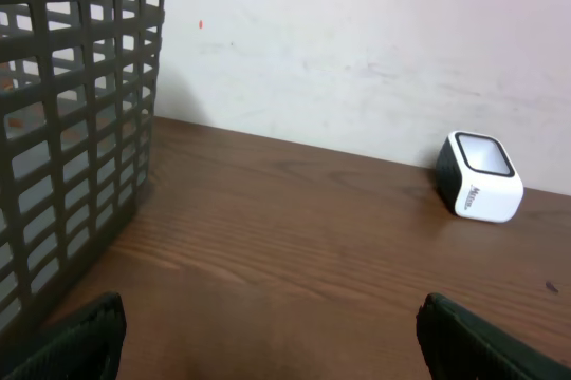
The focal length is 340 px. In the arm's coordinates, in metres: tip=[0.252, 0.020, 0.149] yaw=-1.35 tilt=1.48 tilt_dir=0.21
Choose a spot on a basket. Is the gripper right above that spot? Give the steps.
Basket: pixel (44, 64)
Spot straight below the gripper: below the image
Offset right in the image ~ -0.120 m
Offset up in the image ~ 0.118 m
Image right, in the arm's axes = (cos(yaw), sin(yaw)) = (cos(-1.35), sin(-1.35)) = (0.219, -0.976)
Image up, in the arm's axes = (-sin(yaw), cos(yaw)) = (0.976, 0.219)
Move = offset right * image right + offset up * image up = -0.120 * (0.219, -0.976) + 0.118 * (0.976, 0.219) = (0.089, 0.143) m
Target = tip + move = (0.252, 0.020) + (0.089, 0.143) = (0.341, 0.163) m
Distance to move = sqrt(0.089**2 + 0.143**2) = 0.168 m
Lined up (within 0.02 m)? 0.168 >= 0.02, so no
